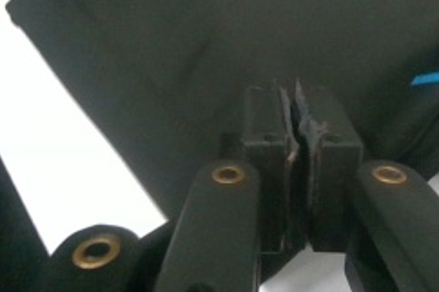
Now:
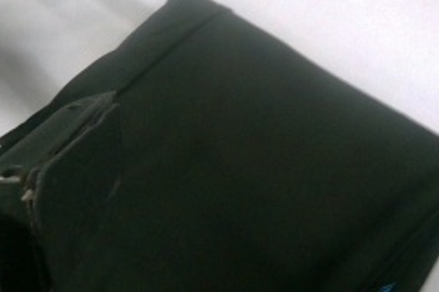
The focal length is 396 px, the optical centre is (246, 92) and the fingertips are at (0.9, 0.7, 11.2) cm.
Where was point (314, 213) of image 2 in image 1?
[434, 3]
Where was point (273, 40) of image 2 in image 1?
out of view
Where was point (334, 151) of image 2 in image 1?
out of view
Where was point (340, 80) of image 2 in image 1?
out of view
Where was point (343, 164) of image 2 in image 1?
out of view
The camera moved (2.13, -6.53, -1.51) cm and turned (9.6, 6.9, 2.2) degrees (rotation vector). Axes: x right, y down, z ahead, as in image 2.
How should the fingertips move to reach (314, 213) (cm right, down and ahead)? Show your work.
In image 1: (434, 3)
Lens distortion: small
Without the rotation = (434, 3) rotated by (-9.6, -6.9, -2.2) degrees = (373, 68)
Shift in y = 68 − 213 = -145 px
Pixels from centre = 68 − 92 = -24 px
Depth = (focal length × move down − pixels from centre × move ahead) / shift = (396 × (-6.53) − (-24) × (-1.51)) / (-145) = (-2585.88 − 36.24) / (-145) = -2622.12 / (-145) = 18.1 cm
Right of the camera = (x − centre x) × depth / focal length = (314 − 246) × 18.1 / 396 = 3.1 cm
Down from the camera = (y − centre y) × depth / focal length = (213 − 92) × 18.1 / 396 = 5.5 cm
From the fingertips = (right, down, depth) − fingertips = (3.1, 5.5, 18.1) − (0.9, 0.7, 11.2) = (2.2, 4.8, 6.9) cm
Would the fingertips close on that exact spot? no
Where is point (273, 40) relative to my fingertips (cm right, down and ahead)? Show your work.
In image 1: out of view, so can't triangulate
Depth ≈ 24.5 cm
Right of the camera = (x − centre x) × depth / focal length = (273 − 246) × 24.5 / 396 = 1.7 cm
Down from the camera = (y − centre y) × depth / focal length = (40 − 92) × 24.5 / 396 = -3.2 cm
From the fingertips = (right, down, depth) − fingertips = (1.7, -3.2, 24.5) − (0.9, 0.7, 11.2) = (0.8, -3.9, 13.3) cm
Would the fingertips close on that exact spot? no
